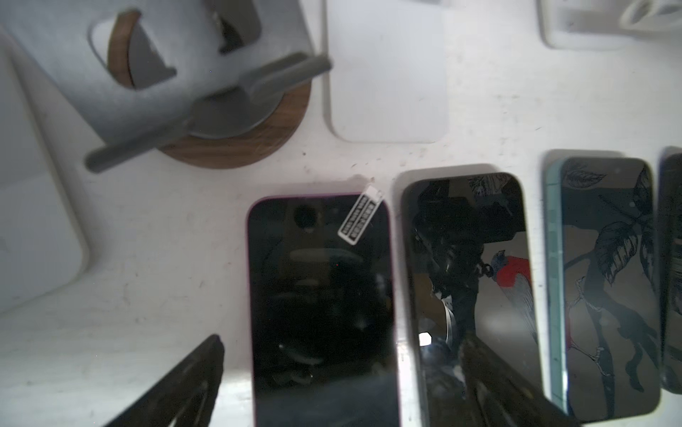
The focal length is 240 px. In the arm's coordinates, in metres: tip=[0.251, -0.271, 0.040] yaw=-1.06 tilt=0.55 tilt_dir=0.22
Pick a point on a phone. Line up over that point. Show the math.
Phone: pixel (323, 341)
Going straight down, the gripper lands at: (329, 323)
Offset right in the picture ≈ -0.003 m
Offset up in the picture ≈ -0.009 m
Picture right, in the arm's axes = (cos(yaw), sin(yaw)) = (cos(-1.06), sin(-1.06)) = (0.489, -0.872)
Picture up, in the arm's axes = (-sin(yaw), cos(yaw)) = (0.872, 0.489)
Move = offset right * picture right + offset up * picture up = -0.003 * (0.489, -0.872) + (-0.009) * (0.872, 0.489) = (-0.009, -0.002) m
Goal = tip + move = (0.251, -0.271) + (-0.009, -0.002) = (0.242, -0.273) m
Length of the move = sqrt((-0.009)^2 + (-0.002)^2) = 0.009 m
Lined up already (within 0.02 m)? 0.009 < 0.02, so yes
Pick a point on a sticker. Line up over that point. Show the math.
Sticker: pixel (353, 226)
Going straight down, the gripper lands at: (329, 323)
Offset right in the picture ≈ 0.013 m
Offset up in the picture ≈ 0.043 m
Picture right, in the arm's axes = (cos(yaw), sin(yaw)) = (cos(-1.06), sin(-1.06)) = (0.489, -0.872)
Picture up, in the arm's axes = (-sin(yaw), cos(yaw)) = (0.872, 0.489)
Move = offset right * picture right + offset up * picture up = 0.013 * (0.489, -0.872) + 0.043 * (0.872, 0.489) = (0.044, 0.010) m
Goal = tip + move = (0.251, -0.271) + (0.044, 0.010) = (0.295, -0.261) m
Length of the move = sqrt(0.044^2 + 0.010^2) = 0.045 m
Lined up already (within 0.02 m)? 0.045 >= 0.02, so no
